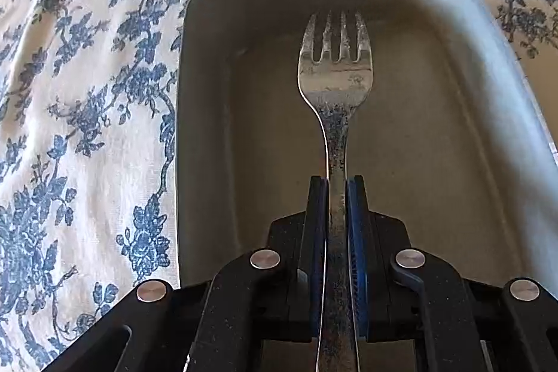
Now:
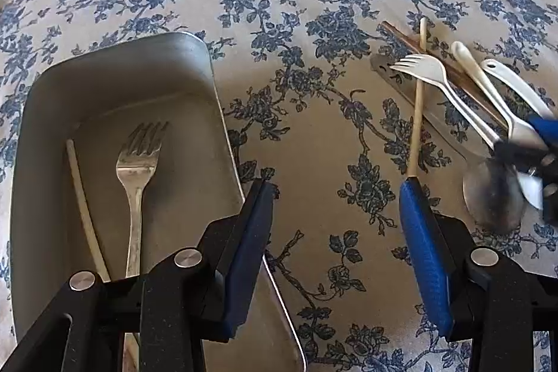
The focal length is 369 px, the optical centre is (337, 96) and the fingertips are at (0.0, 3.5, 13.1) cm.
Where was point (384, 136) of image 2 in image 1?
out of view
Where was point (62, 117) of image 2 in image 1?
[226, 37]
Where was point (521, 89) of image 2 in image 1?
out of view
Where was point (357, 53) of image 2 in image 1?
out of view
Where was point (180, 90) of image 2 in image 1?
[392, 15]
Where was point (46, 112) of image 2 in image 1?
[209, 27]
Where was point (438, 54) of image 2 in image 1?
out of view
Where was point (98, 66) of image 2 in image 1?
out of view
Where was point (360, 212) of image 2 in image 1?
out of view
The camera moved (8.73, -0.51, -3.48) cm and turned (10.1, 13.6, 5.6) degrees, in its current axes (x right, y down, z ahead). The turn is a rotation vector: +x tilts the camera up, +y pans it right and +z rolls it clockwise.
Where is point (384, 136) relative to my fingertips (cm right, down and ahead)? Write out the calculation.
Match in image 1: out of view, so can't triangulate
Depth by eye ≈ 23.7 cm
Right of the camera = (x - centre x) · depth / focal length = (384 - 337) · 23.7 / 369 = 3.0 cm
Down from the camera = (y - centre y) · depth / focal length = (136 - 96) · 23.7 / 369 = 2.6 cm
From the fingertips = (right, down, depth) - fingertips = (3.0, 2.6, 23.7) - (0.0, 3.5, 13.1) = (3.0, -0.9, 10.6) cm
Is that point where the fingertips would close? no
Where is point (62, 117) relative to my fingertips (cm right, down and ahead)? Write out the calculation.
Match in image 1: (226, 37)
Lens distortion: too large to triangulate
Depth by eye ≈ 19.5 cm
Right of the camera ≈ -18.3 cm
Down from the camera ≈ 1.4 cm
From the fingertips = (right, down, depth) - fingertips = (-18.3, 1.4, 19.5) - (0.0, 3.5, 13.1) = (-18.3, -2.1, 6.4) cm
Is that point where the fingertips would close? no
